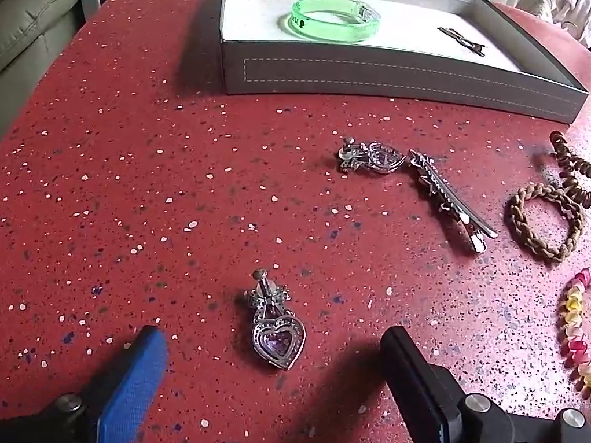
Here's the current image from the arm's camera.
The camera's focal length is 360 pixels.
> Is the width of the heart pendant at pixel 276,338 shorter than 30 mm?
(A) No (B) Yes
B
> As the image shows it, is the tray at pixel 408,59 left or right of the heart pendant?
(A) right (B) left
A
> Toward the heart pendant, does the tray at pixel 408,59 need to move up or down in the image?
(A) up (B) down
B
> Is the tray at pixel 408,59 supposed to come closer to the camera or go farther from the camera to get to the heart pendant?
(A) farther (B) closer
B
